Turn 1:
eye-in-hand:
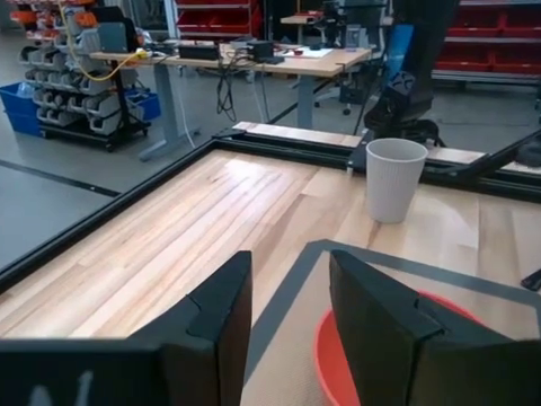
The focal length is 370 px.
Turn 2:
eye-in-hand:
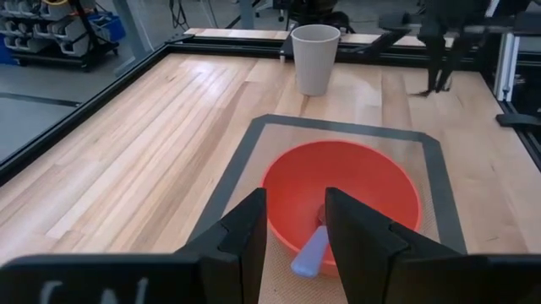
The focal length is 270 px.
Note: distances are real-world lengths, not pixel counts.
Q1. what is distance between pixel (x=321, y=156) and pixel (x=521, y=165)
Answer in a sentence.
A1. The straight-line distance between pixel (x=321, y=156) and pixel (x=521, y=165) is 0.29 metres.

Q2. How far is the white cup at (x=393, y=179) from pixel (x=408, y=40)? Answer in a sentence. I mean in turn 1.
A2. Measured point to point, the white cup at (x=393, y=179) and pixel (x=408, y=40) are 0.23 metres apart.

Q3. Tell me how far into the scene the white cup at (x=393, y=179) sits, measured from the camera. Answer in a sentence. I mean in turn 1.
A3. In camera coordinates, the white cup at (x=393, y=179) has a depth of 0.51 metres.

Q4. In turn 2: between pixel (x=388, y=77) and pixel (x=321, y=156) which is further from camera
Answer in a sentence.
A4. Of pixel (x=388, y=77) and pixel (x=321, y=156), the more remote from the camera is pixel (x=388, y=77).

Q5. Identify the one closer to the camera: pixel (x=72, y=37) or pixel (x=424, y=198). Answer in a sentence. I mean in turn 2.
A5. Depth-wise, of pixel (x=72, y=37) and pixel (x=424, y=198), the nearer is pixel (x=424, y=198).

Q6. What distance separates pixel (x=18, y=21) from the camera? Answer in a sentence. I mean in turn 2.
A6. The distance between the lens and pixel (x=18, y=21) is 2.47 metres.

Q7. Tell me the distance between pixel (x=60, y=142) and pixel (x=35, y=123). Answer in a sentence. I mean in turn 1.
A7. The straight-line distance between pixel (x=60, y=142) and pixel (x=35, y=123) is 0.29 metres.

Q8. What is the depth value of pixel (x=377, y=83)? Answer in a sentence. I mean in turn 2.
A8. The distance between the camera and pixel (x=377, y=83) comes out to 0.55 metres.

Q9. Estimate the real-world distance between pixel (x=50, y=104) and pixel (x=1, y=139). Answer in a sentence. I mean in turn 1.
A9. Taking depth into account, pixel (x=50, y=104) and pixel (x=1, y=139) are 0.77 metres apart.

